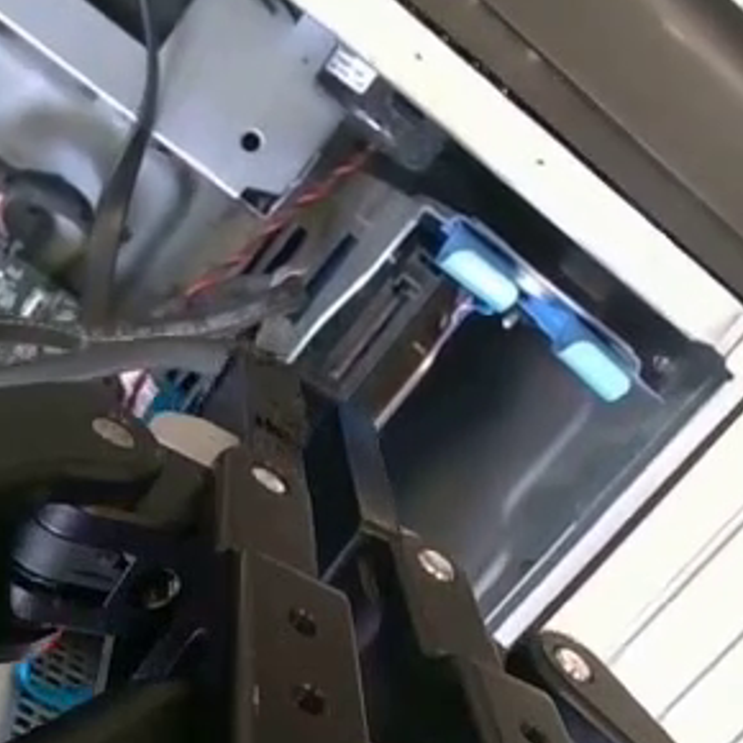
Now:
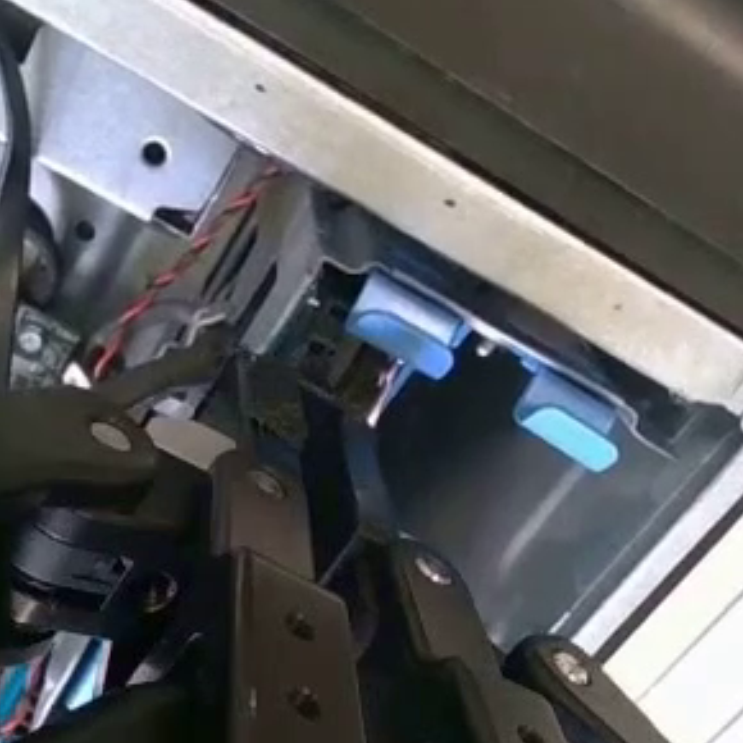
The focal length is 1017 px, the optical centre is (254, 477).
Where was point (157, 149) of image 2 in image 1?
[253, 139]
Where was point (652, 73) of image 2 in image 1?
[689, 85]
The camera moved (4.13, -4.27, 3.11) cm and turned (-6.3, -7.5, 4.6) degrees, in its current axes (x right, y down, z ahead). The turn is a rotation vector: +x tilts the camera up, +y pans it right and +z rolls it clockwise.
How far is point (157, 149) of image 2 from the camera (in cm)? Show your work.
In image 1: (253, 139)
Lens distortion: small
With the camera's turn undone = (253, 139) rotated by (6.3, 7.5, -4.6) degrees = (356, 2)
Shift in x = 356 - 157 = 199 px
Pixels from centre = 356 - 254 = 102 px
Depth = (focal length · move right - pixels from centre · move ahead) / shift = (1017 · 4.13 - 102 · 3.11) / 199 = (4200.21 - 317.22) / 199 = 3882.99 / 199 = 19.5 cm
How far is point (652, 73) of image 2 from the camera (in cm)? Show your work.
In image 1: (689, 85)
Lens distortion: small
With the camera's turn undone = (689, 85) rotated by (6.3, 7.5, -4.6) degrees = (844, -127)
Shift in y = -127 - 73 = -200 px
Pixels from centre = -127 - 477 = -604 px
Depth = (focal length · move down - pixels from centre · move ahead) / shift = (1017 · (-4.27) - (-604) · 3.11) / (-200) = (-4342.59 - (-1878.44)) / (-200) = -2464.15 / (-200) = 12.3 cm
